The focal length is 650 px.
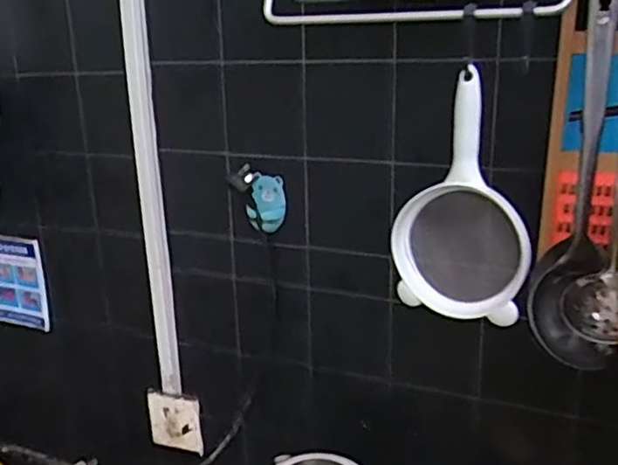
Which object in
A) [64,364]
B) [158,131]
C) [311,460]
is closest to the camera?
[311,460]

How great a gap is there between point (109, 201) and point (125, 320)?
185mm

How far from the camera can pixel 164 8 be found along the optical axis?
796 mm

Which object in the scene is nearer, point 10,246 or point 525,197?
point 525,197

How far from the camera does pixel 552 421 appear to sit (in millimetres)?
789

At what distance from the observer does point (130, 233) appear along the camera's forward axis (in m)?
0.92

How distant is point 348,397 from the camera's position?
0.86m

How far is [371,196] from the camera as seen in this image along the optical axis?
0.76 metres

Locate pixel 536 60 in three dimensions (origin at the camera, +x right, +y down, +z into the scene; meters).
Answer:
(0.220, -0.166, 0.624)

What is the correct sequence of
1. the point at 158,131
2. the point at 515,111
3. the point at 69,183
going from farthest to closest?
the point at 69,183 > the point at 158,131 > the point at 515,111

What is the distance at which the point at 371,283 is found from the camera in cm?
79.2

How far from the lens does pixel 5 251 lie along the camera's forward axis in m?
1.04

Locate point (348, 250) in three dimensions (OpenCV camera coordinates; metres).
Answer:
(0.049, 0.022, 0.792)

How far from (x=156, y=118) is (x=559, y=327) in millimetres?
564

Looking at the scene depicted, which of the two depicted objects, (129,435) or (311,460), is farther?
(129,435)

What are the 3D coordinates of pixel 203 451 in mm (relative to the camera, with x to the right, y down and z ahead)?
(-159, 331, 979)

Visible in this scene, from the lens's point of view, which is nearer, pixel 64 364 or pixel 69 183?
pixel 69 183

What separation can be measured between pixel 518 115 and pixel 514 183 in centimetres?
7.1

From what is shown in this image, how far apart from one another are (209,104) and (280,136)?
0.10 m

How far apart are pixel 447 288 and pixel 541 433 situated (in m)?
0.32

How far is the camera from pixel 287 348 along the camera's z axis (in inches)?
34.06

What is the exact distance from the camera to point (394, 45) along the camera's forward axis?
0.69m

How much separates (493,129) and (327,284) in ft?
0.91
